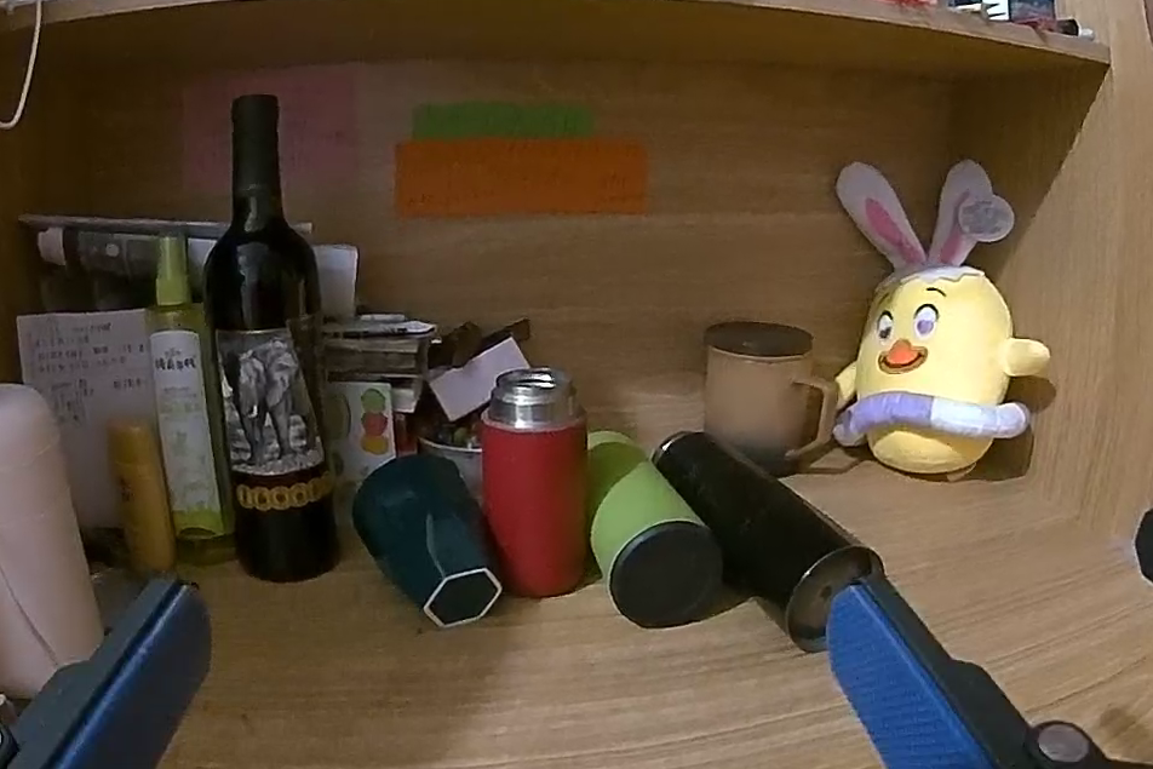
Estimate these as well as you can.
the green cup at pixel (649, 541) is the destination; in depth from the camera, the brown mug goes closer
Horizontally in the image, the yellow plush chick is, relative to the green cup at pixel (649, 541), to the right.
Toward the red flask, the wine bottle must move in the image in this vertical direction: down.
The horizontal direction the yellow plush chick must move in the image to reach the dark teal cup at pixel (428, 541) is left.
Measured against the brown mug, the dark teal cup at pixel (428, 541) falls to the left in the image.
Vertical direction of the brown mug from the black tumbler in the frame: up
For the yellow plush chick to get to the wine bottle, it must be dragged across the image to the left.
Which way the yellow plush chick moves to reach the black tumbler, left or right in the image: left.
